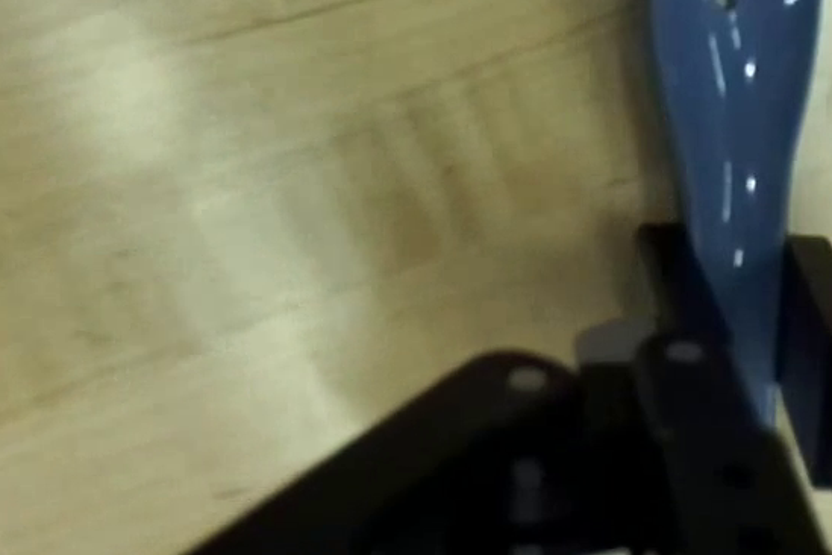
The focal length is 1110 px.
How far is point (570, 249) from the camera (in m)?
0.178
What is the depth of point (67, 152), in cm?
17.1
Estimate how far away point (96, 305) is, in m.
0.174
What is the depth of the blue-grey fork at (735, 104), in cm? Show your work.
True size ≈ 2.1 cm
Opposite edges: (662, 97), (804, 112)
Size in the image = √((804 - 662)² + (112 - 97)²) = 143 px
Distance = focal length · true size / size in the image = 1110 · 2.1 / 143 = 16.3 cm
